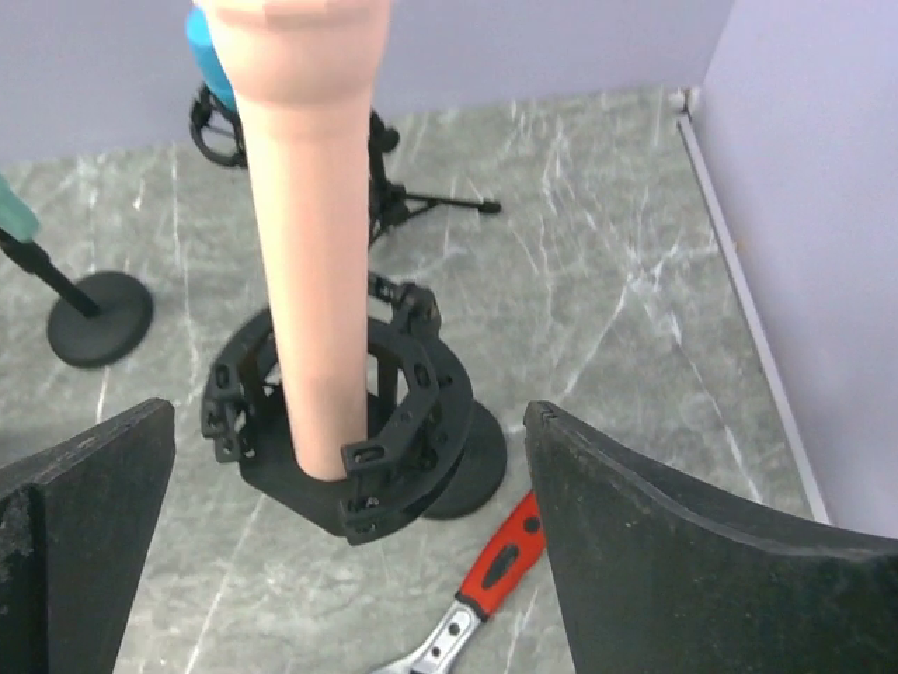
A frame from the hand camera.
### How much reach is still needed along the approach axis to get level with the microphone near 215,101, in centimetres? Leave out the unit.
30.2

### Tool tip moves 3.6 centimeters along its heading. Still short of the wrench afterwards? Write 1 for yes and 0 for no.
1

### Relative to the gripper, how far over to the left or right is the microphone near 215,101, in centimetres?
9.9 left

